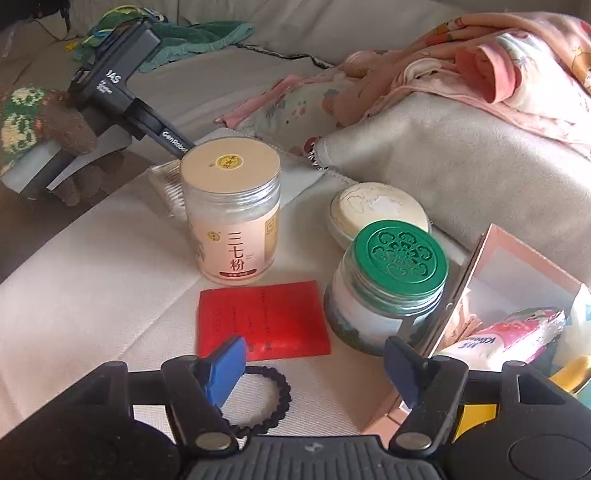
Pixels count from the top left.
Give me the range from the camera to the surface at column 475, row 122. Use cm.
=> 27.1cm
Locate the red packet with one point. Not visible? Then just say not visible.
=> column 263, row 321
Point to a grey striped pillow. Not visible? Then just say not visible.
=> not visible
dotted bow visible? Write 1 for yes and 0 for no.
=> 0
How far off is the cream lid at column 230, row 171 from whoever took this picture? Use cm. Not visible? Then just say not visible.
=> 22.9cm
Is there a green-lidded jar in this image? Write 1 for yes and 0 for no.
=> 1
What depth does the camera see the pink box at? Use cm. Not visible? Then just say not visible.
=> 27.0cm
